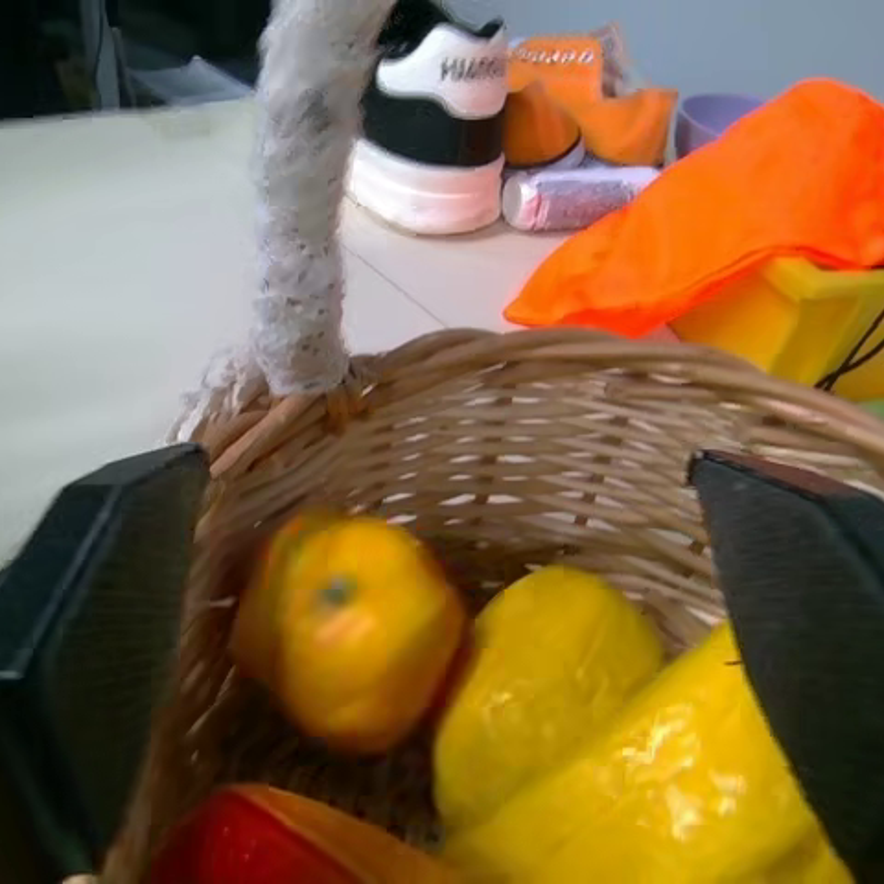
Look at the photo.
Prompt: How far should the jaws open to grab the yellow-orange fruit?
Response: 51mm

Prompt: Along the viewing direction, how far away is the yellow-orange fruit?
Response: 155mm

